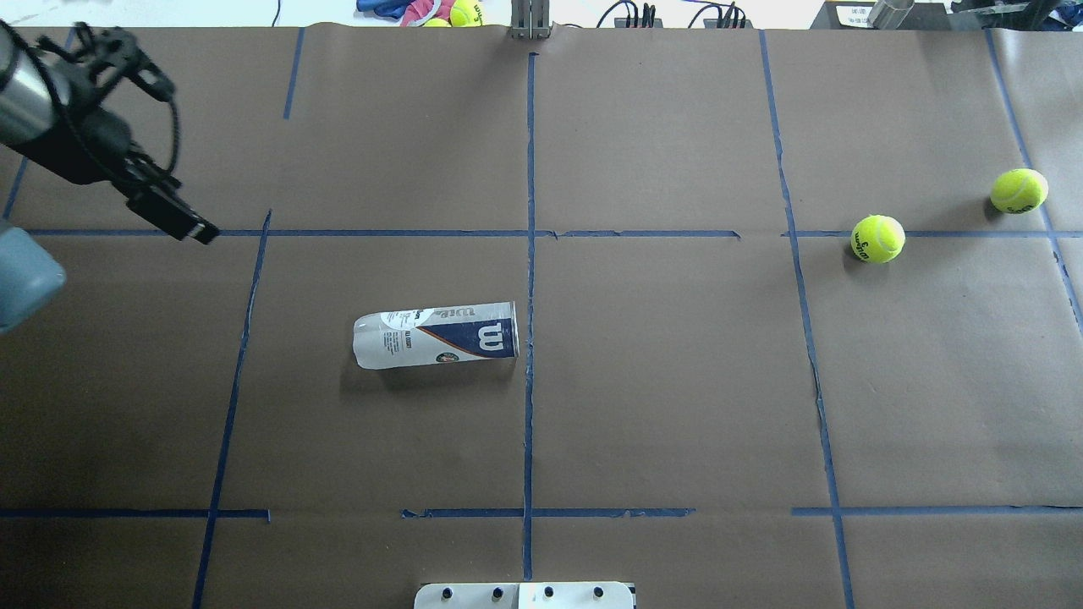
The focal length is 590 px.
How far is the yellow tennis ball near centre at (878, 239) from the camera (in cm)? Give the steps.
Physical size ≈ 6.8 cm
Edges: (878, 215), (878, 263)
Size in the image = 263 − 215 = 48 px
Distance = focal length × physical size ÷ size in the image = 590 × 6.8 ÷ 48 = 83.6 cm
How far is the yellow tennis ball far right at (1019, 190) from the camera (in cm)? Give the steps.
Physical size ≈ 6.8 cm
Edges: (1019, 167), (1019, 214)
Size in the image = 214 − 167 = 47 px
Distance = focal length × physical size ÷ size in the image = 590 × 6.8 ÷ 47 = 85.4 cm
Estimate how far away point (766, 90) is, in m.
0.99
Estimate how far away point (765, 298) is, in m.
0.86
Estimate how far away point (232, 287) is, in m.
0.86
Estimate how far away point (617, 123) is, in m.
0.97
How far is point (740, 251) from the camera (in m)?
0.89
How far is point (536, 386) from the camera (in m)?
0.82
